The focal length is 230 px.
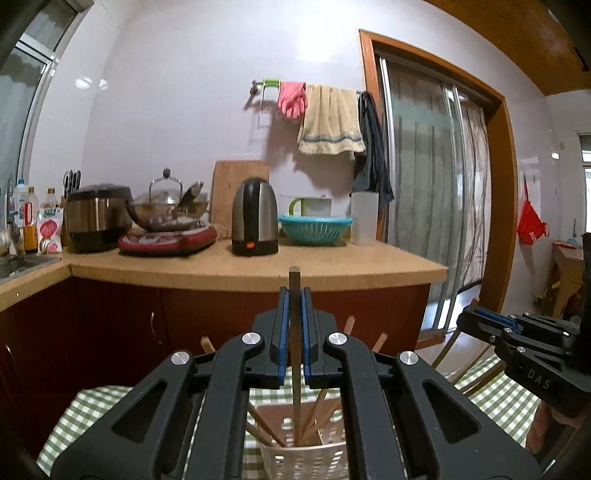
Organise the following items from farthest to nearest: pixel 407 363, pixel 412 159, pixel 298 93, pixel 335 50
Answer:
pixel 412 159, pixel 335 50, pixel 298 93, pixel 407 363

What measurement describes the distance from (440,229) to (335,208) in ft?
3.160

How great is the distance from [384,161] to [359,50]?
74.6 centimetres

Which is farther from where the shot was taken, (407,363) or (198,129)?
(198,129)

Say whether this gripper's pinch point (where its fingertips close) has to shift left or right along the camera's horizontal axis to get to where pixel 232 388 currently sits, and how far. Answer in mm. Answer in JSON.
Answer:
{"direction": "left", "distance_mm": 17}

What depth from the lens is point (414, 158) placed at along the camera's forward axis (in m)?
1.366

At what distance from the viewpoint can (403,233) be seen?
1429 mm

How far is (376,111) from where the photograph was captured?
3.095ft

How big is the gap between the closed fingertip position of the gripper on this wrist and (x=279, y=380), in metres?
0.068

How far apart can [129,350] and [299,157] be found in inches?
40.89

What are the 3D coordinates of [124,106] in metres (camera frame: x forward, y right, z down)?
(0.867, -0.987, -0.760)

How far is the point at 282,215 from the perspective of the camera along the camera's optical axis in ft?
2.725

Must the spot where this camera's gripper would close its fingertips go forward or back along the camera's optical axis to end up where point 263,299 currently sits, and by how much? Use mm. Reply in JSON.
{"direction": "forward", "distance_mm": 380}

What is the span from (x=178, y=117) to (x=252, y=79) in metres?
0.425

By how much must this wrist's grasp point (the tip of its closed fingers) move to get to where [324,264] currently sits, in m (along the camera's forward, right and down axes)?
(0.469, 0.078, 0.033)

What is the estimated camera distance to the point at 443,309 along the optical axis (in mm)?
1431

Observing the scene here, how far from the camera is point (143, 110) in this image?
892 millimetres

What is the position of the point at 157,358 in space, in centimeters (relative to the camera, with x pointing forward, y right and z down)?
(50.4, -39.7, 34.8)

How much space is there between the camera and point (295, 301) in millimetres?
115

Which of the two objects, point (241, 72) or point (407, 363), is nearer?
point (407, 363)

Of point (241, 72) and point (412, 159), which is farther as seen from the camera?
point (412, 159)

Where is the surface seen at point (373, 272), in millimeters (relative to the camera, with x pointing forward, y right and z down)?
(520, 187, 82)

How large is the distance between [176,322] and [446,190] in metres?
1.781

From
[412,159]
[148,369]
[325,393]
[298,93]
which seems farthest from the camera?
[412,159]

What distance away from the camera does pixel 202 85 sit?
3.006ft

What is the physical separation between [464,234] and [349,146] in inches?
43.68

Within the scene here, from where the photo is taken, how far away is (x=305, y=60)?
94.9cm
